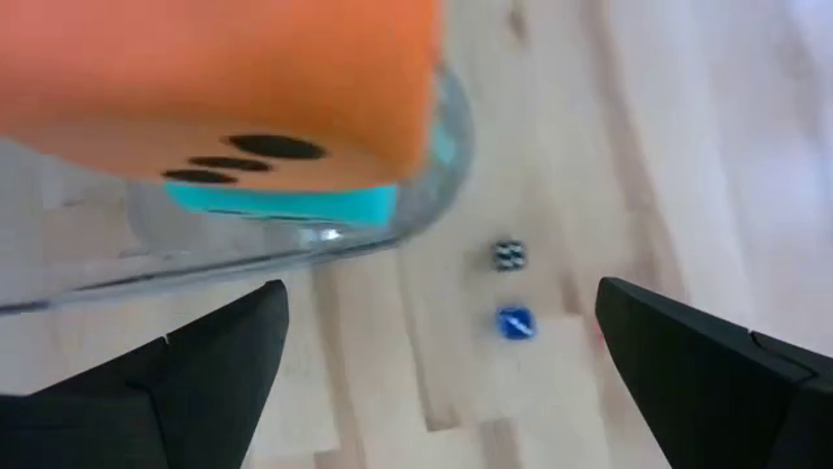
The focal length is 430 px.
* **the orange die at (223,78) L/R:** Left
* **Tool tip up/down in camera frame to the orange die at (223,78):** Up
